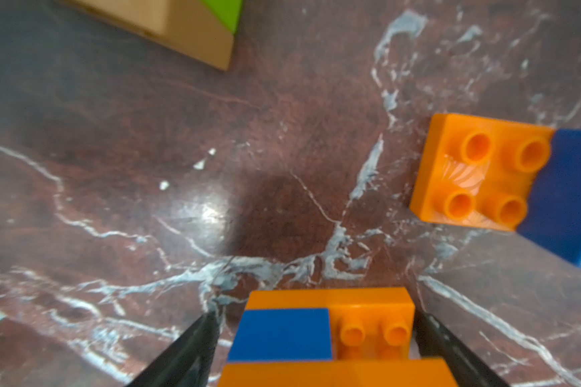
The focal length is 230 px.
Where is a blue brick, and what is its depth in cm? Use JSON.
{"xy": [277, 334], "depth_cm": 7.3}
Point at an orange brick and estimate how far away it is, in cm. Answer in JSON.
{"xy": [484, 157], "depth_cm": 6.3}
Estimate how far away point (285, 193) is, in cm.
8.1
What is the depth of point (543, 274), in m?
0.091
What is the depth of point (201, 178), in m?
0.080
